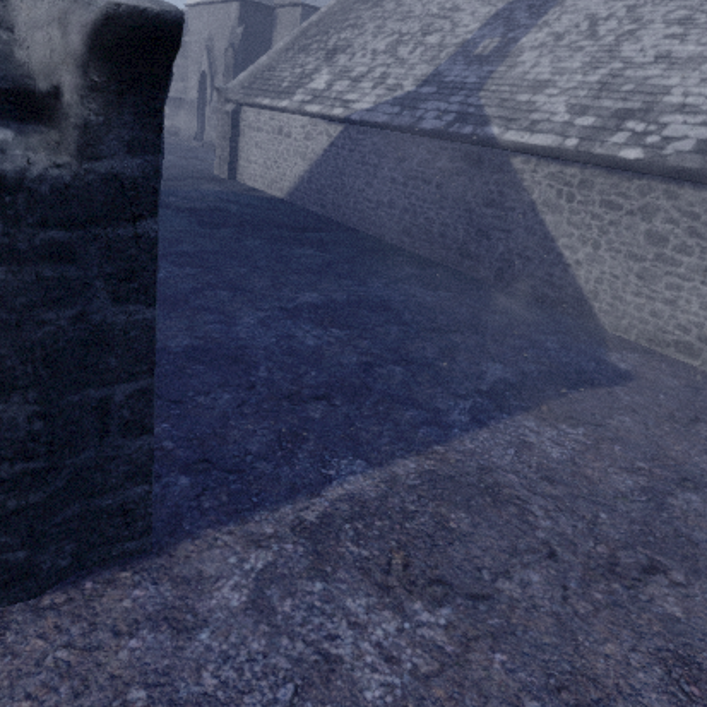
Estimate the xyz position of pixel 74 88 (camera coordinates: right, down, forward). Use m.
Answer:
(-1.29, -1.23, 2.39)

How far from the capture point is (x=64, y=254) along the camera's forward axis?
264 centimetres

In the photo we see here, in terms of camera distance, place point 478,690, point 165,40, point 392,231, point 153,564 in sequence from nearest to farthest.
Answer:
point 165,40
point 478,690
point 153,564
point 392,231

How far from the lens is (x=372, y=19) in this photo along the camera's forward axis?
17.7 metres

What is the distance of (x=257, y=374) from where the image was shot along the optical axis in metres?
6.37

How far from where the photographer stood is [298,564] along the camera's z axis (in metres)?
3.94

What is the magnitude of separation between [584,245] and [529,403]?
14.8 feet

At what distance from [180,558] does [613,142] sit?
9271 mm

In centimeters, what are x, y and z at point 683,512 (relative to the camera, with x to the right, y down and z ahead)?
(298, 141, 520)

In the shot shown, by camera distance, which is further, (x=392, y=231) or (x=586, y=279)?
(x=392, y=231)

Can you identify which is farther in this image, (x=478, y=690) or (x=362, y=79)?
(x=362, y=79)

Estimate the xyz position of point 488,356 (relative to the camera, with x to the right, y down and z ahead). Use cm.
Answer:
(191, 1, 790)

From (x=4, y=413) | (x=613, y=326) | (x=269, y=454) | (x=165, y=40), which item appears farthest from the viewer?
(x=613, y=326)

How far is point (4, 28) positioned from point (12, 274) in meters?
1.19

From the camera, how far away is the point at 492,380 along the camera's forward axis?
717 centimetres

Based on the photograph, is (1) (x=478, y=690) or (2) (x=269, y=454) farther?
(2) (x=269, y=454)

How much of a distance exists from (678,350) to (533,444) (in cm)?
463

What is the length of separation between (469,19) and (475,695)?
15.9m

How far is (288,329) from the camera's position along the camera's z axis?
25.3ft

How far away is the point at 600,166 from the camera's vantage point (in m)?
9.45

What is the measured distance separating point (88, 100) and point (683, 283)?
8994mm

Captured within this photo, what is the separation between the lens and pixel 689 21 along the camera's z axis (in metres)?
10.2

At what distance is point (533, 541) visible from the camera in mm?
4528
